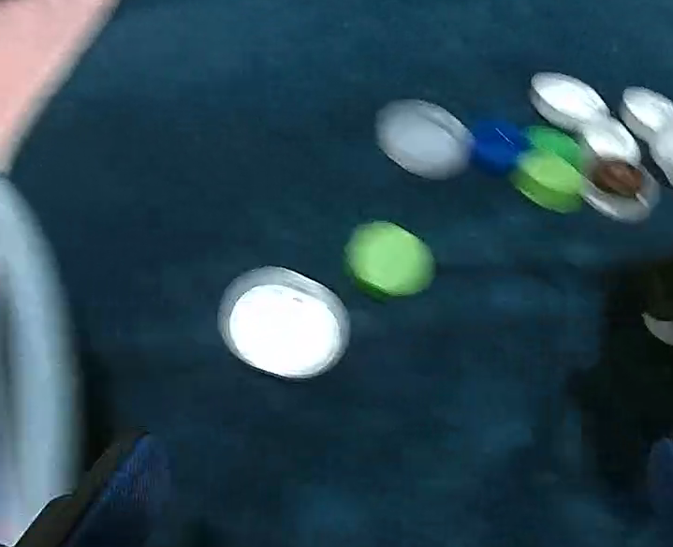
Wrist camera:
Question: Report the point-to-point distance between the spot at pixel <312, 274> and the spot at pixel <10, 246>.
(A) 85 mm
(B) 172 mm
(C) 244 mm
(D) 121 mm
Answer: D

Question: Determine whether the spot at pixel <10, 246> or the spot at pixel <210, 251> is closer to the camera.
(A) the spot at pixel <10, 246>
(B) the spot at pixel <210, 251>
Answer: A

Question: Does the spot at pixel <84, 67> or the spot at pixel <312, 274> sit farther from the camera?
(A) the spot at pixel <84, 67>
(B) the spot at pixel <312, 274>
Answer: A

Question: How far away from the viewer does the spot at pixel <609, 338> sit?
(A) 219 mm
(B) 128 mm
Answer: A

